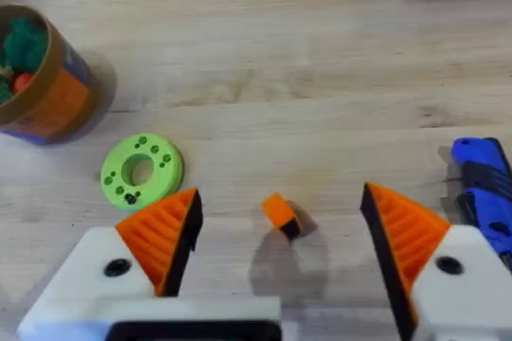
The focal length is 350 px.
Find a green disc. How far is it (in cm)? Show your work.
Location: (141, 147)
Edge pixels: (102, 189), (178, 151)
Span in the image = sqrt((178 - 102)**2 + (189 - 151)**2) = 85 px
Real span ~ 9.2 cm
Depth = focal length * real span / span in the image = 350 * 9.2 / 85 = 37.9 cm
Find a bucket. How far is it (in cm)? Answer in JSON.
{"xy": [48, 110], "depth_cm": 37.4}
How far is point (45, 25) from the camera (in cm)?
35.6
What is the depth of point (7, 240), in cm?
39.7
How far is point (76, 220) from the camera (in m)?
0.393
